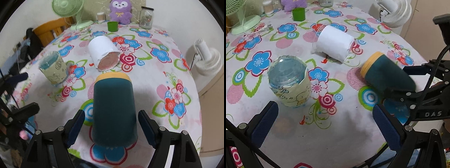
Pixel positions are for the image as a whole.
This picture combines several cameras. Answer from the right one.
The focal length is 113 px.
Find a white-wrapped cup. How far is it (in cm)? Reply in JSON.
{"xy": [334, 43], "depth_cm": 22.7}
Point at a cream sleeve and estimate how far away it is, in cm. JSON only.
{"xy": [289, 81], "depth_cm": 14.4}
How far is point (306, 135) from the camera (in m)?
0.158
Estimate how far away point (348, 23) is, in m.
0.398
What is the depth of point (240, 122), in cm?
15.9
